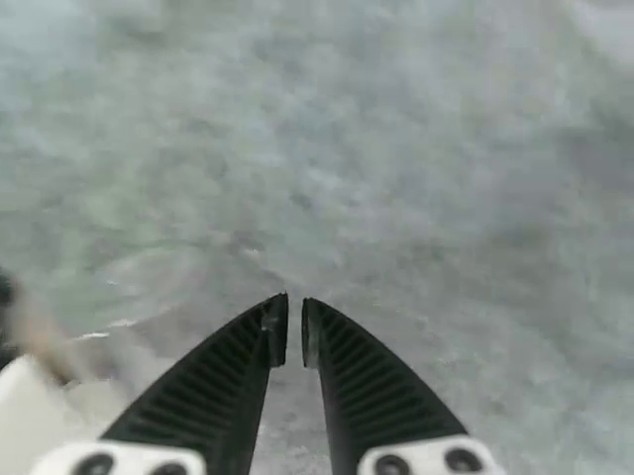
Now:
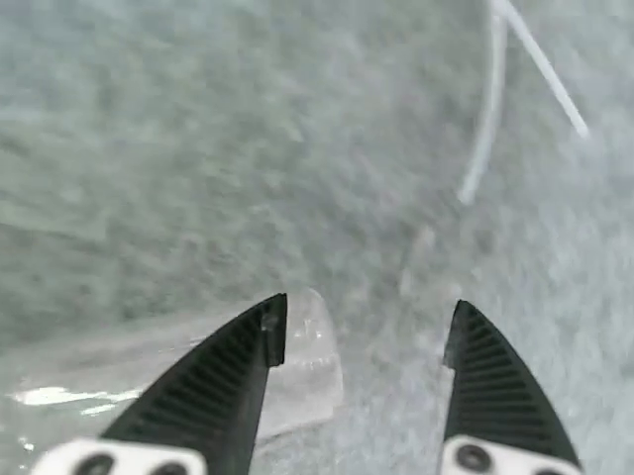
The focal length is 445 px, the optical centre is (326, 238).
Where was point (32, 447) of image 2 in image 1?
hidden
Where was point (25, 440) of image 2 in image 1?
hidden
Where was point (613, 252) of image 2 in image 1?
out of view
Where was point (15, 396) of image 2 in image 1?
hidden
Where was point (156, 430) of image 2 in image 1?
on the gripper
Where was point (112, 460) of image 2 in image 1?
on the gripper
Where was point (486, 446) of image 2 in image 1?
on the gripper
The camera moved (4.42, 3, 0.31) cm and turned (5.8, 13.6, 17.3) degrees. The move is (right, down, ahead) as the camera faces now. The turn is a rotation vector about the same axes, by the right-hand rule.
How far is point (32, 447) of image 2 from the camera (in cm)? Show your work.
Match in image 1: hidden, so can't triangulate
Depth by eye ≈ 14.8 cm
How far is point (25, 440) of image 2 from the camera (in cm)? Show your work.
Match in image 1: hidden, so can't triangulate
Depth by eye ≈ 14.7 cm
